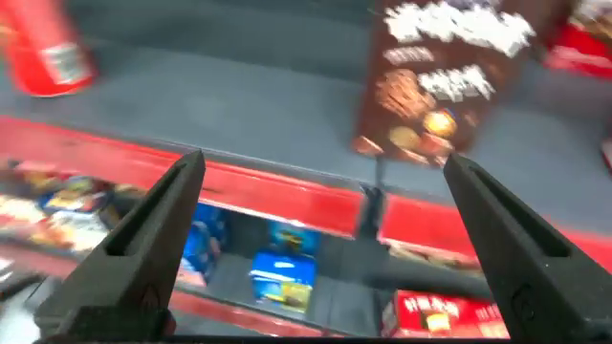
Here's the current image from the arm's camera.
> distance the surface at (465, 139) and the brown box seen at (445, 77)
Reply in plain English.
The brown box seen at (445, 77) lies at a distance from the surface at (465, 139) of about 5.4 centimeters.
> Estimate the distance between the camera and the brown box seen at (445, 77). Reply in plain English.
From where the picture was taken, the brown box seen at (445, 77) is about 19.6 centimeters away.
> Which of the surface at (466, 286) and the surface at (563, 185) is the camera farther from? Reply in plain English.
Of the surface at (466, 286) and the surface at (563, 185), the more remote from the camera is the surface at (466, 286).
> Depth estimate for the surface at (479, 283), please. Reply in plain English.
The distance from the camera to the surface at (479, 283) is 63.9 centimeters.
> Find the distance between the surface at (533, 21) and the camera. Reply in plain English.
In this image, the depth of the surface at (533, 21) is roughly 16.5 centimeters.
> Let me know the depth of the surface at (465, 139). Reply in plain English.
The depth of the surface at (465, 139) is 22.6 centimeters.
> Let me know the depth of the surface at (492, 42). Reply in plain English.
The surface at (492, 42) sits 17.6 centimeters from the camera.
